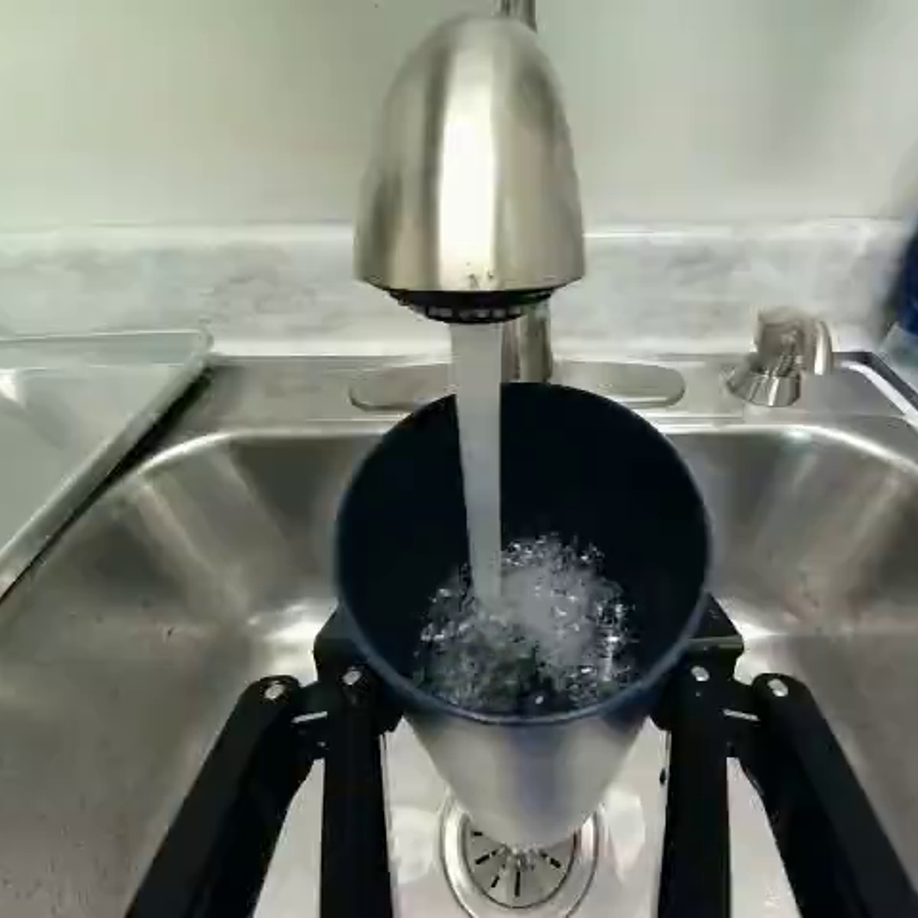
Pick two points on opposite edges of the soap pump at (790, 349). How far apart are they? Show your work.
Physical size ≈ 7.2 cm
Edges: (763, 406), (807, 315)
Size in the image = sqrt((807 - 763)^2 + (406 - 315)^2) = 101 px
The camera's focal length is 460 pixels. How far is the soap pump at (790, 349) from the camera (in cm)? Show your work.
Depth = focal length * physical size / size in the image = 460 * 7.2 / 101 = 32.8 cm
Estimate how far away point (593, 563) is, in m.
0.163
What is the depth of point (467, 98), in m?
0.091
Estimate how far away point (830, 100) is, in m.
0.322
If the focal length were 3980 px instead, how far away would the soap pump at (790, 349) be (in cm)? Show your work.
Depth = focal length * physical size / size in the image = 3980 * 7.2 / 101 = 283.7 cm
